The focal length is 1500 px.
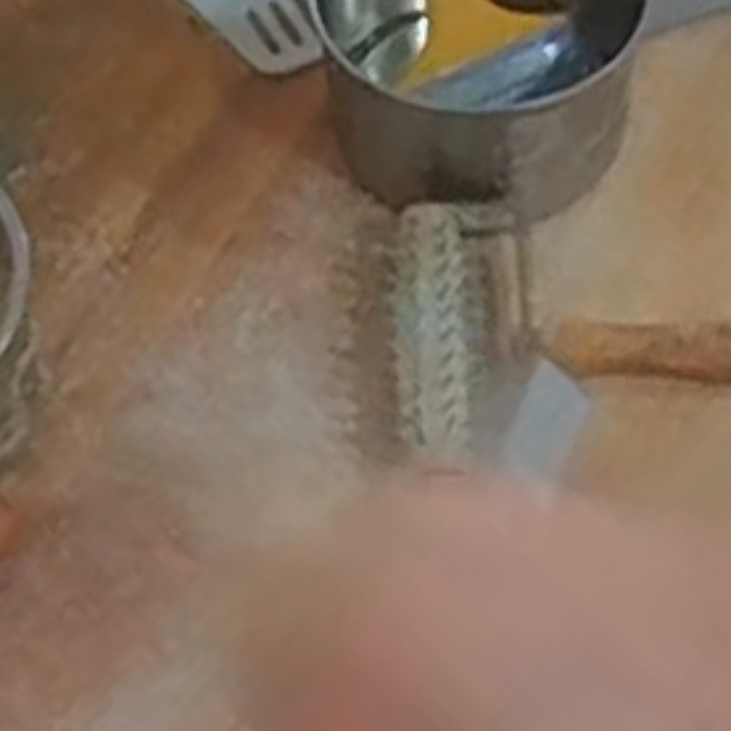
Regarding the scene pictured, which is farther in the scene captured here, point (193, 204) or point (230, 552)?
point (193, 204)

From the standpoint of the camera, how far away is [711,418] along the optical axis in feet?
1.985

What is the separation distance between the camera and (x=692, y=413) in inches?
23.78

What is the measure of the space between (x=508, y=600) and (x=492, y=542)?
1.8 centimetres

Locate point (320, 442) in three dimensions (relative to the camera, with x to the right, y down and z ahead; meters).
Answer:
(-0.018, 0.031, 0.607)

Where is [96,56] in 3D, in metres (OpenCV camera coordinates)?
(-0.124, -0.141, 0.724)

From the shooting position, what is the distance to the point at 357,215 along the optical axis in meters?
0.667

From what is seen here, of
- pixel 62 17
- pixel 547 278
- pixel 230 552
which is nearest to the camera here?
pixel 230 552

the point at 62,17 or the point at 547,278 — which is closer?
the point at 547,278

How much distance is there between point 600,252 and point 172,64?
0.718 ft

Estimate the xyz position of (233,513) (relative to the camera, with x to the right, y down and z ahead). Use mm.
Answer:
(-52, 58, 590)

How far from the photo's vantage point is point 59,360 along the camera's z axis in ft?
2.077

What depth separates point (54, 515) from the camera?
0.590 metres

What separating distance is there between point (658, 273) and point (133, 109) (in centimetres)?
25.0

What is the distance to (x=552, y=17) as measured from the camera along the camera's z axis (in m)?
0.665

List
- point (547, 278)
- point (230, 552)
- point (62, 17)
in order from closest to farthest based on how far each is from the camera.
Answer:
point (230, 552), point (547, 278), point (62, 17)

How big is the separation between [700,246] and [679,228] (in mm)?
13

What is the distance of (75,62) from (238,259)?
0.457ft

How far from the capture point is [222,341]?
25.06 inches

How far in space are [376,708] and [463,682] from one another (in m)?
0.019

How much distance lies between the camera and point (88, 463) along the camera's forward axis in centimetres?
60.3

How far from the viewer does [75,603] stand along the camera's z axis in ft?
1.873
